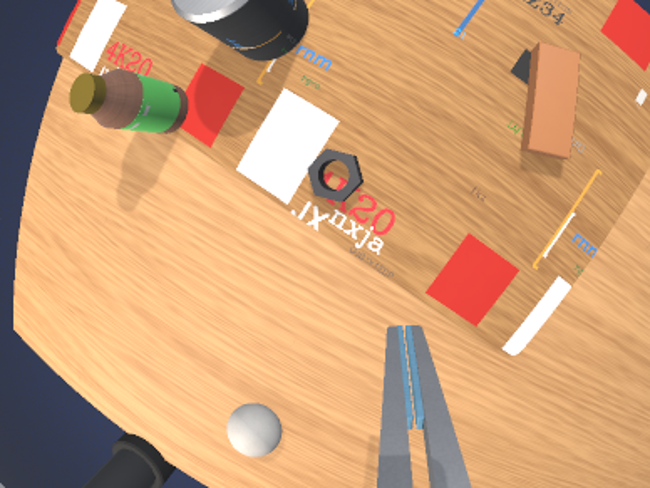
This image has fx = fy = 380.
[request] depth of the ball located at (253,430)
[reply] 13.0 inches.
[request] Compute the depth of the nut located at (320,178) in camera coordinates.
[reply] 12.2 inches.
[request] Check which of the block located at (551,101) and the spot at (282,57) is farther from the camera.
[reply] The spot at (282,57).
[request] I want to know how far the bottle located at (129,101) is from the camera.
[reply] 10.2 inches.
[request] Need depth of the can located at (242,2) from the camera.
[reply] 8.0 inches.
